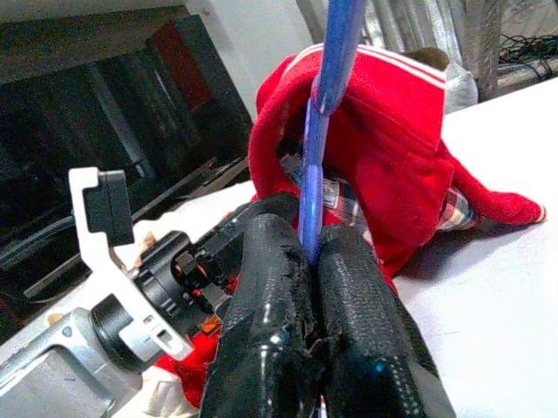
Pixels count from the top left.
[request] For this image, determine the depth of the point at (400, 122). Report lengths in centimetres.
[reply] Approximately 20.3cm.
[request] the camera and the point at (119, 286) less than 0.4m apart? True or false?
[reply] True.
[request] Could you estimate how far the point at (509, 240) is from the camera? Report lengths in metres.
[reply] I'd say 0.276m.
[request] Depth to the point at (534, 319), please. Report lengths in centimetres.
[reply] Maybe 21.0cm.
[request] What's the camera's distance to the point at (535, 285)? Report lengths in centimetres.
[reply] 23.0cm or so.
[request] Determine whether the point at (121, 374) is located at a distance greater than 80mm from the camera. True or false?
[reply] True.
